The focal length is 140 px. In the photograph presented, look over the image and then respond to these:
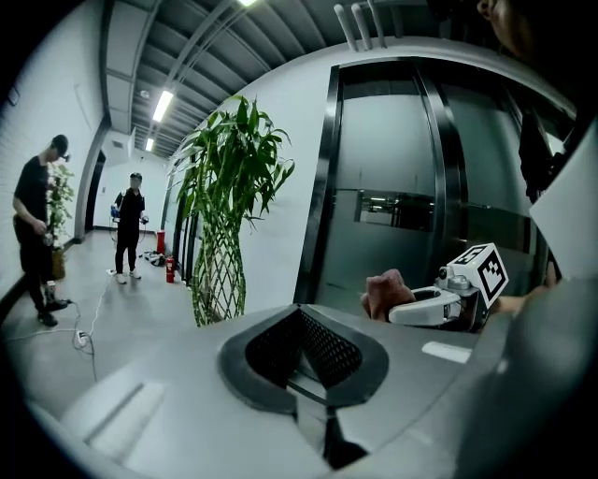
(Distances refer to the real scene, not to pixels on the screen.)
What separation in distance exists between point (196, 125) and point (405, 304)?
4.399 metres

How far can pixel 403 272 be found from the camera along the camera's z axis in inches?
24.81

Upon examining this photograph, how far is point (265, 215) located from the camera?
3.345 ft

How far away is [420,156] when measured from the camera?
0.599 metres

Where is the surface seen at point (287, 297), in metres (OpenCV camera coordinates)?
(-0.076, 0.396, 0.883)

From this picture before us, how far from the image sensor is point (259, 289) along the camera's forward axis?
1.003 metres

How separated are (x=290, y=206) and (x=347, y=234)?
408mm

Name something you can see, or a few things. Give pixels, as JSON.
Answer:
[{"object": "dark-framed glass door", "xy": [392, 206]}]

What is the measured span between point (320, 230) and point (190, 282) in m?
2.205

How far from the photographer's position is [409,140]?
626 millimetres

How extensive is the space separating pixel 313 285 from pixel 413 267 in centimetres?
56.9

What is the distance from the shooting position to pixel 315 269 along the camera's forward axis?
0.814 m

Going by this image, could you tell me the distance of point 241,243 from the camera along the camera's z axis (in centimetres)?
112.3

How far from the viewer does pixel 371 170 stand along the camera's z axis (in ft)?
2.423

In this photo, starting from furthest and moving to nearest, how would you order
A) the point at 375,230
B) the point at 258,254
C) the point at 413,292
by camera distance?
1. the point at 258,254
2. the point at 375,230
3. the point at 413,292

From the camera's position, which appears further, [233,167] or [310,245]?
[310,245]

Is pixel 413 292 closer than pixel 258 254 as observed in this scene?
Yes

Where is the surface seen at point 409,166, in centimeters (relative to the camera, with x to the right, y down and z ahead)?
(63.4, -40.1, 63.5)
